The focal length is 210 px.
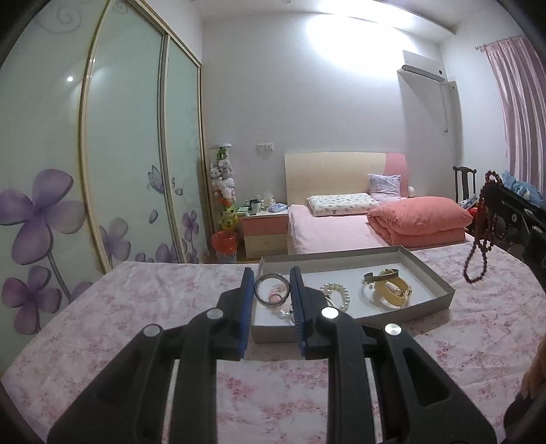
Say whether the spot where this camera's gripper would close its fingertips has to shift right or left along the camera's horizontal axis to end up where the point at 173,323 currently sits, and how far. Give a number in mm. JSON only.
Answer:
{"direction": "left", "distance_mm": 161}

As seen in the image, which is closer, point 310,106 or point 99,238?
point 99,238

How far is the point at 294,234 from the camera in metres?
1.59

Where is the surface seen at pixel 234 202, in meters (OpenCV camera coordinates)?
(-0.407, -0.221, 2.207)

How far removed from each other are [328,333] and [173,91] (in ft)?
6.43

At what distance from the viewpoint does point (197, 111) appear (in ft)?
6.51

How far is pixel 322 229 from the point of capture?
154.7cm

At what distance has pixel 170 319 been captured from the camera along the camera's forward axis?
295 mm

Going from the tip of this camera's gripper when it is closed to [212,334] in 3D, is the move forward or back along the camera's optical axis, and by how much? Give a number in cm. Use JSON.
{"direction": "back", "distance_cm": 6.3}

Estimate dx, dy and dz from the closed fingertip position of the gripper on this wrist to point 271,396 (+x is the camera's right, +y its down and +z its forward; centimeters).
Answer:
(-0.1, 15.2, 3.9)

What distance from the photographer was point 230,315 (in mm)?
80

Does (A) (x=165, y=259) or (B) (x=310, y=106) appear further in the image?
(B) (x=310, y=106)

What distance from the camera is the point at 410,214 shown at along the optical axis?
1.09m

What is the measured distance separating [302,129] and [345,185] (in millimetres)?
769

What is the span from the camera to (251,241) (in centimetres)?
209.7

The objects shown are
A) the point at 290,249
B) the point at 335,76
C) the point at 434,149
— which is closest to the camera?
the point at 290,249

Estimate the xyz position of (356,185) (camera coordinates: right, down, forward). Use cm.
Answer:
(92.3, -41.0, 216.9)

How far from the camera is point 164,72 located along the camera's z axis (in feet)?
3.79

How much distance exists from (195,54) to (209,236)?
6.995 ft

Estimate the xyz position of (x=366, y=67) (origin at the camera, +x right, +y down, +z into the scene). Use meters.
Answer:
(1.154, -1.903, 1.853)

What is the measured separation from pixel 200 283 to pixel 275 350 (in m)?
0.23

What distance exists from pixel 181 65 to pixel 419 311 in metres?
2.31

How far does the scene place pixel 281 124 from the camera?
2.10m

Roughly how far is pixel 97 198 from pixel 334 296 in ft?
3.43

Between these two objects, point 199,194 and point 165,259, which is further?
point 199,194

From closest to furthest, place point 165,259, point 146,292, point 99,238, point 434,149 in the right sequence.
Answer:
point 146,292
point 99,238
point 165,259
point 434,149

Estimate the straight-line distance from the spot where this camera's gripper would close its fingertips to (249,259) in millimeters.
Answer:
2027
